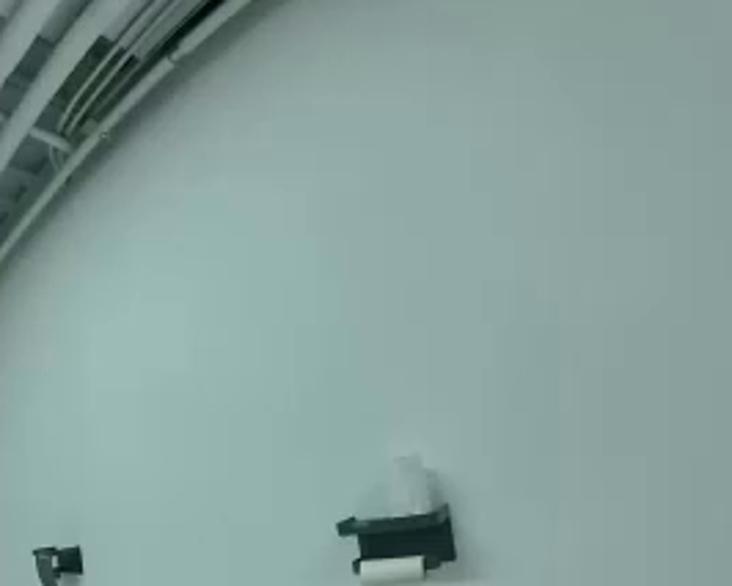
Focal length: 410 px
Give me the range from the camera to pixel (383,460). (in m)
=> 0.77
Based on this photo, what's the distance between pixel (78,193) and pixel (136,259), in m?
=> 0.64
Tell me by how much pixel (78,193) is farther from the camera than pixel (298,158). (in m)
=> 0.44
